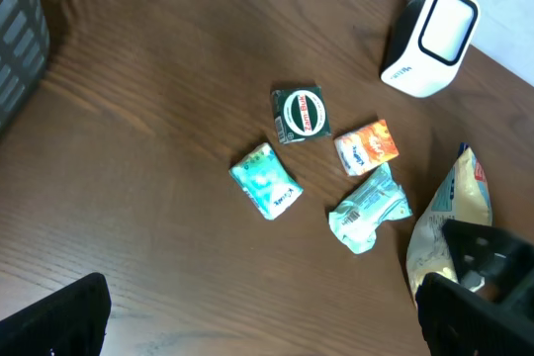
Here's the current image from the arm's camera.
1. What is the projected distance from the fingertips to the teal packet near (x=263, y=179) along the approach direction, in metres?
0.249 metres
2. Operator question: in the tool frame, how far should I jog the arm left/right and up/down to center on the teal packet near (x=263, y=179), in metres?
Right by 0.004 metres, down by 0.085 metres
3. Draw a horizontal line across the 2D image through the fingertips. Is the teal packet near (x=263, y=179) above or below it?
Above
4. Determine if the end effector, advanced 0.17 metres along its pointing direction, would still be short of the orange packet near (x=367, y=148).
Yep
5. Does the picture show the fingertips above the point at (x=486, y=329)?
Yep
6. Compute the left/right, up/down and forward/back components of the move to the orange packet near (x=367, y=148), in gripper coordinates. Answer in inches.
Right by 5.4 inches, down by 2.9 inches, forward by 12.5 inches
